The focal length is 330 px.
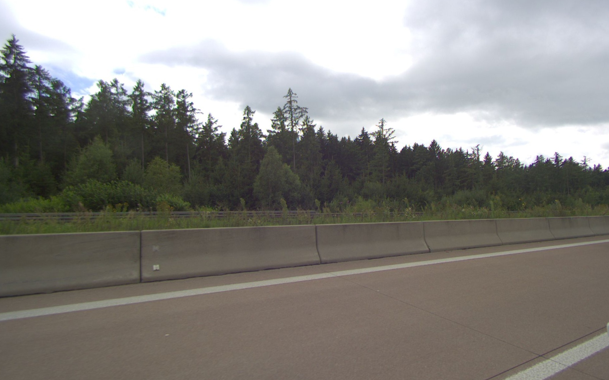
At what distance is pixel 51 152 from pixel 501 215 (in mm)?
90370

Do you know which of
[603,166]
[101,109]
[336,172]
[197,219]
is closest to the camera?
[197,219]

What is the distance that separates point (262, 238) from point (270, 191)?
35.4 m

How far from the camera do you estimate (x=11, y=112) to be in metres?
56.8

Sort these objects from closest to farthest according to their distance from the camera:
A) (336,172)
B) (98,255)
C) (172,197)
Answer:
(98,255)
(172,197)
(336,172)

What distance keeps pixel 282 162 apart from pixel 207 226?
39.4 m

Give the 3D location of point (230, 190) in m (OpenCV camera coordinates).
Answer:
(-9.89, 0.10, 43.68)

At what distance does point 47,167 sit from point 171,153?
101 ft

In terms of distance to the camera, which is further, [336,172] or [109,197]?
[336,172]

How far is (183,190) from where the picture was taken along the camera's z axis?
43.9 meters

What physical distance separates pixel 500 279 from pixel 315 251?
3.57 m

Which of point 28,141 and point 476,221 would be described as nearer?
point 476,221

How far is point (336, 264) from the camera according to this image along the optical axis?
685cm

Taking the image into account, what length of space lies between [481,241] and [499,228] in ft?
4.43

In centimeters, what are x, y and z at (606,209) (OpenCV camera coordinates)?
(816, 51, 876)

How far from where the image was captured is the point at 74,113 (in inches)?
2913

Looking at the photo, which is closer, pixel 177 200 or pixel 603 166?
pixel 603 166

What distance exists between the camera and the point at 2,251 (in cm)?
467

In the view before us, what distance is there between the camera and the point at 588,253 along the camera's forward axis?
881 cm

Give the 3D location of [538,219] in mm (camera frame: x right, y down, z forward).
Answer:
(8848, 1064, 12278)

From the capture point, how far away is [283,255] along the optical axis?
6.73 meters

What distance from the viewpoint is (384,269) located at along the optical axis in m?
6.48

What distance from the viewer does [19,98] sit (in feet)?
191
